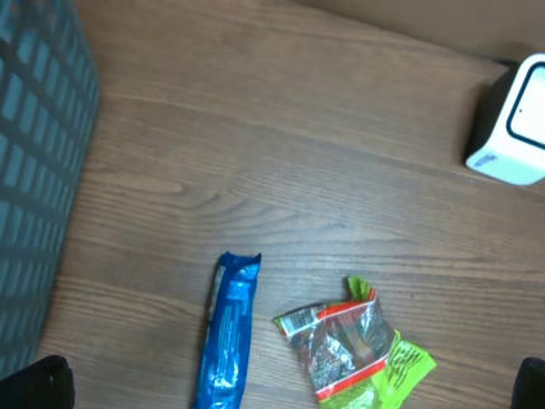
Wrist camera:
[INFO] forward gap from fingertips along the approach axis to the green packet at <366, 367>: 0.250 meters
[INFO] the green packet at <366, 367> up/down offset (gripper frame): 0.238 meters down
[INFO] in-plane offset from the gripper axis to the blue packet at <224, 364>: 0.061 meters to the left and 0.225 meters down
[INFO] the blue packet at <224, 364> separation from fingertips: 0.334 meters
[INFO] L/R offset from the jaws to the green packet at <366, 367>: 0.082 meters to the right
